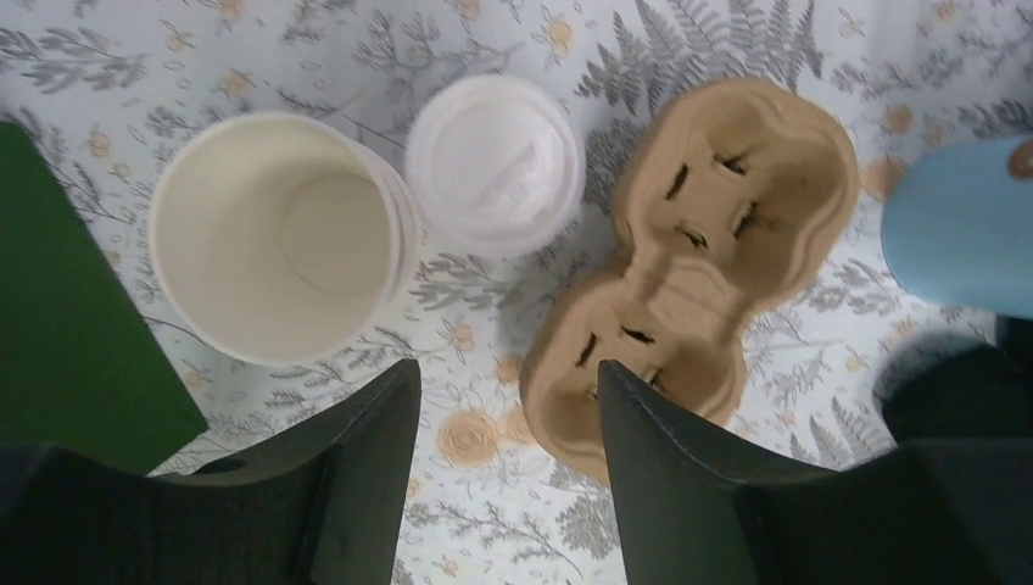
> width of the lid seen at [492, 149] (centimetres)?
8.8
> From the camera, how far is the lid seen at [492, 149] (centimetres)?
27.5
